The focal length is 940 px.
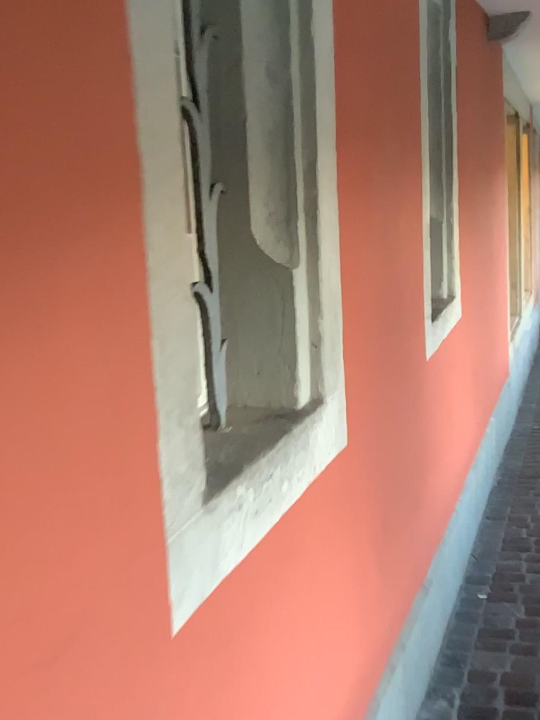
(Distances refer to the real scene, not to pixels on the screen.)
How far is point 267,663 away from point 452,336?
2.18 metres

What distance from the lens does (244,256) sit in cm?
168

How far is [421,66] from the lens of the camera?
3.16 m

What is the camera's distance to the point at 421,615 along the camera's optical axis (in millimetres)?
2702

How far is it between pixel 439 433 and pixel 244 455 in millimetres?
1735

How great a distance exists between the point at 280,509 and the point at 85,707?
2.27ft

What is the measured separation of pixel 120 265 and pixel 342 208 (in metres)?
0.98

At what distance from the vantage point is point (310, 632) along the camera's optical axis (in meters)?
1.66

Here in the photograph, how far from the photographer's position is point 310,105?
1649mm

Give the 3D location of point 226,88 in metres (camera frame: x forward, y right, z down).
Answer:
(1.64, -0.07, -0.46)

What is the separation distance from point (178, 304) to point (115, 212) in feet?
0.54

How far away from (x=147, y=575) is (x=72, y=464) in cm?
22

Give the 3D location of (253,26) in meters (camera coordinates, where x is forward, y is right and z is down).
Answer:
(1.61, -0.03, -0.56)

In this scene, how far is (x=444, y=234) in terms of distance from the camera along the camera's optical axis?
340 centimetres

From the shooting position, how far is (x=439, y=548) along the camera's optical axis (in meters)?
3.02

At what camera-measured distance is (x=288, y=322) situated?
5.50 feet

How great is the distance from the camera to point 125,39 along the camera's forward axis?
0.95 meters

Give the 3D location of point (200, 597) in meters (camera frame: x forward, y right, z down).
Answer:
(1.18, -0.09, 0.30)
